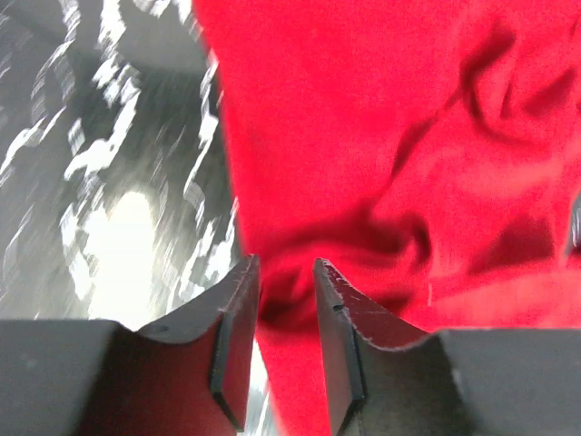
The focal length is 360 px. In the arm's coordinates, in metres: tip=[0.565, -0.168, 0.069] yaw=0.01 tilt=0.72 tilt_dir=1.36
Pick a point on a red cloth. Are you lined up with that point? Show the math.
Red cloth: pixel (404, 135)
Going straight down, the gripper lands at: (272, 243)
Offset right in the image ~ 0.074 m
Offset up in the image ~ 0.059 m
Image right, in the arm's axes = (cos(yaw), sin(yaw)) = (cos(0.01), sin(0.01)) = (1.000, 0.010)
Image up, in the arm's axes = (-sin(yaw), cos(yaw)) = (-0.010, 1.000)
Move = offset right * image right + offset up * image up = 0.074 * (1.000, 0.010) + 0.059 * (-0.010, 1.000) = (0.073, 0.060) m
Target = tip + move = (0.565, -0.168) + (0.073, 0.060) = (0.638, -0.108) m
Distance to move = sqrt(0.073**2 + 0.060**2) = 0.094 m
Lined up (within 0.02 m)? 0.094 >= 0.02, so no
